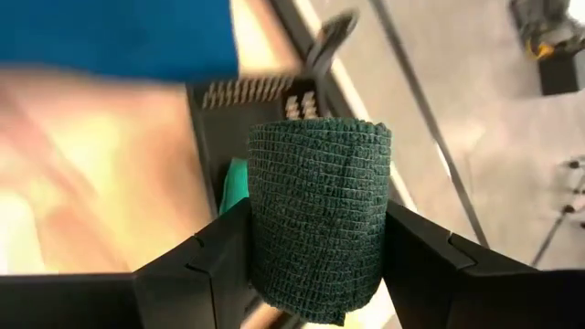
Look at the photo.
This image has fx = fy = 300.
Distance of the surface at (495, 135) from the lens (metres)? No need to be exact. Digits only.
2.04
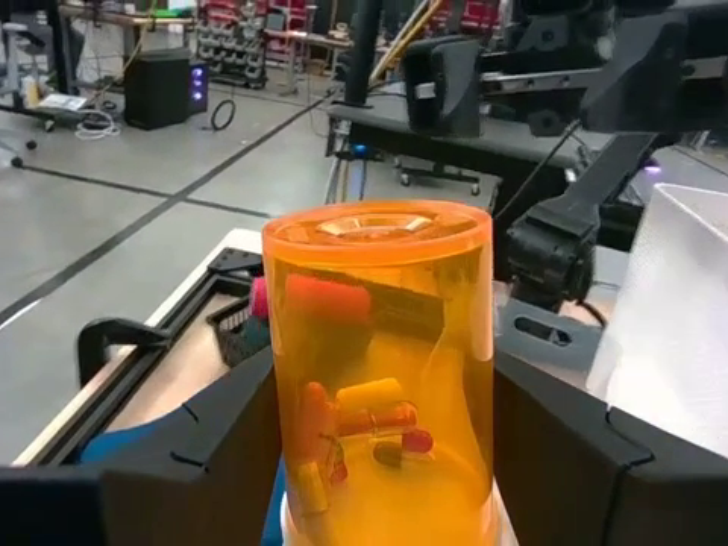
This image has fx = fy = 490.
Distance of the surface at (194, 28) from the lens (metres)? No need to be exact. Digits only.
5.07
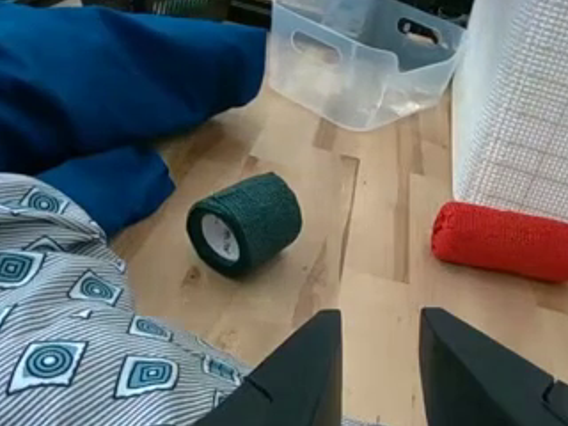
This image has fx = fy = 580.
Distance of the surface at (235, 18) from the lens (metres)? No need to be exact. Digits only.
0.74
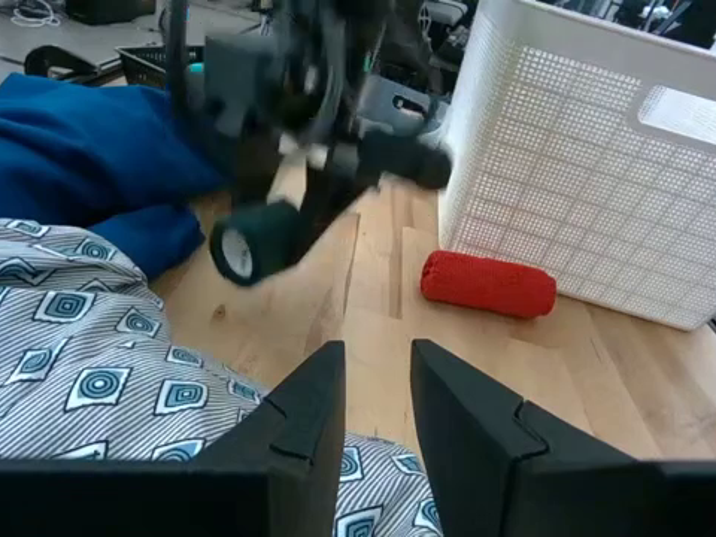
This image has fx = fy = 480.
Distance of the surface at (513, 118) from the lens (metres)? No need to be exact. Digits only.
0.35
